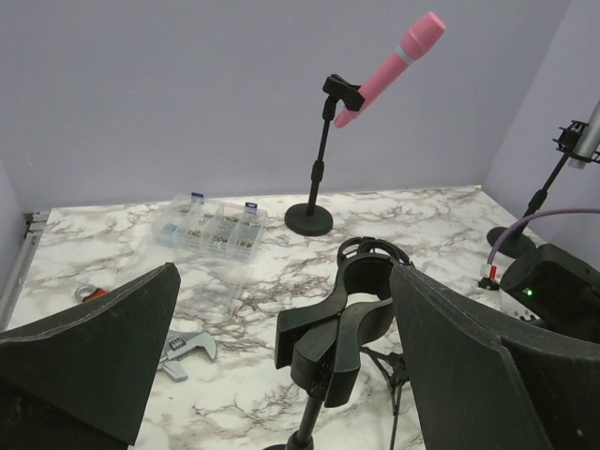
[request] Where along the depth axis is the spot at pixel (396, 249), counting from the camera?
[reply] Estimated at 0.460 m.
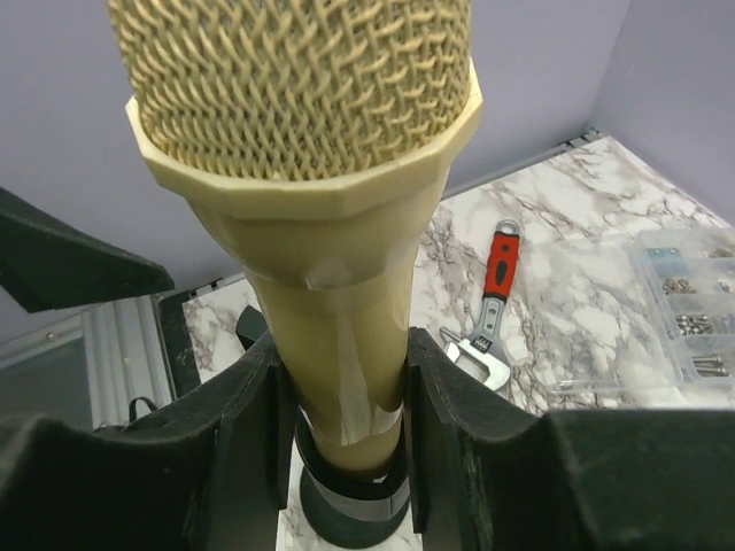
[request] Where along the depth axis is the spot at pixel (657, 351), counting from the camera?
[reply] Estimated at 0.505 m.
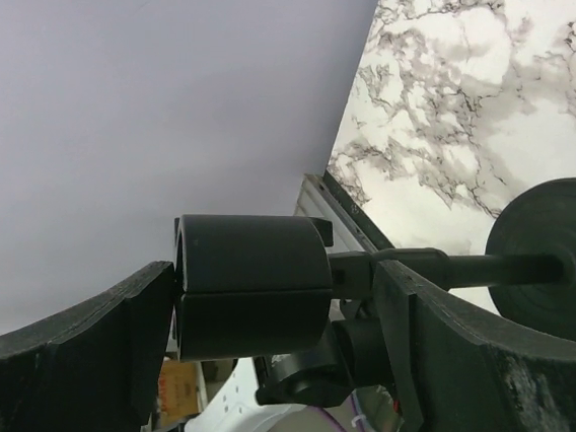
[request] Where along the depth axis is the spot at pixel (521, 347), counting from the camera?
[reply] Estimated at 0.067 m.
